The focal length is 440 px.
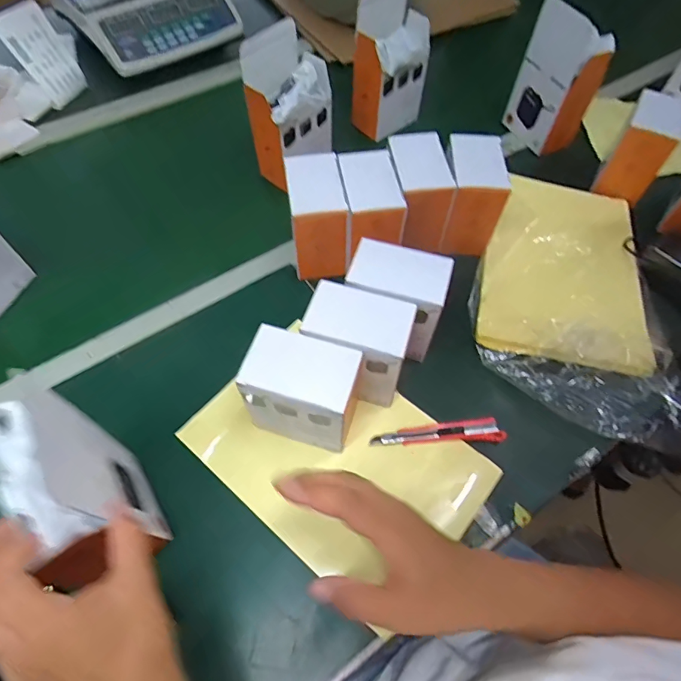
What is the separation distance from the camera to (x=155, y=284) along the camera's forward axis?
82.9 centimetres

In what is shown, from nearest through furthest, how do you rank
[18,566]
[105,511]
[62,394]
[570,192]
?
[18,566]
[105,511]
[62,394]
[570,192]

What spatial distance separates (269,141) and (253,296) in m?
0.217

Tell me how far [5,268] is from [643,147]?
2.692 ft

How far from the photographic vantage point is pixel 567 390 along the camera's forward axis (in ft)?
1.520

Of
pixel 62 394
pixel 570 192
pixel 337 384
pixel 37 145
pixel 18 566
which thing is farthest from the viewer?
pixel 37 145

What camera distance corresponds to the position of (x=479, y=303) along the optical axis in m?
0.543

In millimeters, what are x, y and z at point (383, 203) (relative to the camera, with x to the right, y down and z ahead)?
(48, -153, 489)

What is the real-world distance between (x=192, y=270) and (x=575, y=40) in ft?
2.287

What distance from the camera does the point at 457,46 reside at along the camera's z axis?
1.241 meters

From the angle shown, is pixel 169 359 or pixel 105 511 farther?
pixel 169 359

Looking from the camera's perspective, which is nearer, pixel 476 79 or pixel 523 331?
pixel 523 331

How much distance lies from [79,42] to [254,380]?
85.7cm

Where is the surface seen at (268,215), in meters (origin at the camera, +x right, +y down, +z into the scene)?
(-0.128, -0.223, 0.783)

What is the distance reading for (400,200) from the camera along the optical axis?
48.9cm

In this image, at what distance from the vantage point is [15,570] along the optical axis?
251mm

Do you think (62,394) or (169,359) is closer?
(62,394)

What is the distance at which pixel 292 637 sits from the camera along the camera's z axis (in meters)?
0.379

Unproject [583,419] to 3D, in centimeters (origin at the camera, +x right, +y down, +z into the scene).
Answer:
(25.7, 8.4, 46.4)

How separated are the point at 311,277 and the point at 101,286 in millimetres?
465

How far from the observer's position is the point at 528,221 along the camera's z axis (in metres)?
0.586

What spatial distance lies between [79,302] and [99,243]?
4.34 inches

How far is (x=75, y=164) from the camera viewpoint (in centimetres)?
74.1
